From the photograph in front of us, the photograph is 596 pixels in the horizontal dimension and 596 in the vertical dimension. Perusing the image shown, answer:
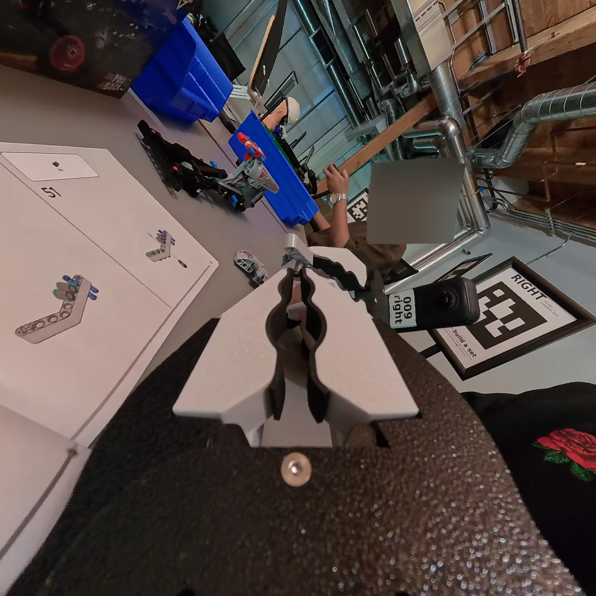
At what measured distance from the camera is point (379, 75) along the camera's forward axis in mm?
4482

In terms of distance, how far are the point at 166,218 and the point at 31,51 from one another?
4.99 inches

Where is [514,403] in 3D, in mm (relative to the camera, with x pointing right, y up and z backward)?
(272, -132, -313)

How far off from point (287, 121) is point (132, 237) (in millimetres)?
2887

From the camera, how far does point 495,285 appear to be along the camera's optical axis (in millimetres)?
721

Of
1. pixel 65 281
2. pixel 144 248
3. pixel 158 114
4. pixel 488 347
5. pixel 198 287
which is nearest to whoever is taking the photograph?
pixel 65 281

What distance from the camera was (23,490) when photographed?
0.202 feet

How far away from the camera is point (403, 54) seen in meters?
3.042

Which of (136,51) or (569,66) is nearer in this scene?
(136,51)

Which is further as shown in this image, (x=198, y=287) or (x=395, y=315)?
(x=395, y=315)

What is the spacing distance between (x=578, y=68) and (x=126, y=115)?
3.883 m

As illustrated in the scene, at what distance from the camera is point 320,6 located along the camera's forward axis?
456.1 cm

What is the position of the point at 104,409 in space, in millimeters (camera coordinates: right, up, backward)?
(-78, -45, -101)

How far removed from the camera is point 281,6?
0.900m

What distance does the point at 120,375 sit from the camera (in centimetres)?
11.4

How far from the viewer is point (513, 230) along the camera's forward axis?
338.8 cm

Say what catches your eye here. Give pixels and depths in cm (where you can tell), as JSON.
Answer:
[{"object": "loose grey panel", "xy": [251, 264], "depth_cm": 30.0}, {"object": "small dark pin", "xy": [298, 266]}, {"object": "person", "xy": [338, 200], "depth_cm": 97.9}, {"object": "open instruction booklet", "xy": [97, 257], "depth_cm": 14.2}]

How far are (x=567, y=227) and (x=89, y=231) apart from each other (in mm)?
4124
